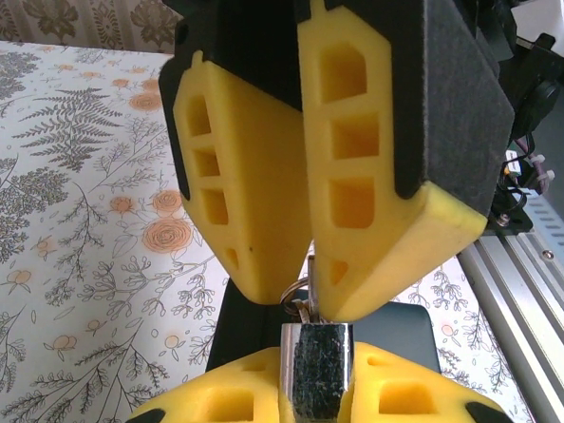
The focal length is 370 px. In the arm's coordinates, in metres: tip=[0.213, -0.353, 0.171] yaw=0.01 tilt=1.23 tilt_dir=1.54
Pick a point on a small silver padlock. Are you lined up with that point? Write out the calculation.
Small silver padlock: at (321, 400)
Where the gripper would land if lowered straight down: (314, 364)
Offset right in the image ≈ -0.001 m
Offset up in the image ≈ -0.016 m
Image right, in the arm's axes = (cos(yaw), sin(yaw)) = (cos(0.01), sin(0.01)) = (1.000, 0.010)
Image up, in the arm's axes = (-sin(yaw), cos(yaw)) = (-0.010, 1.000)
Move = offset right × image right + offset up × image up = -0.001 × (1.000, 0.010) + (-0.016) × (-0.010, 1.000) = (-0.001, -0.016) m
Goal = tip + move = (0.213, -0.353) + (-0.001, -0.016) = (0.212, -0.369) m
Length of the move = √((-0.001)² + (-0.016)²) = 0.016 m
Lined up (within 0.02 m)? 0.016 < 0.02, so yes
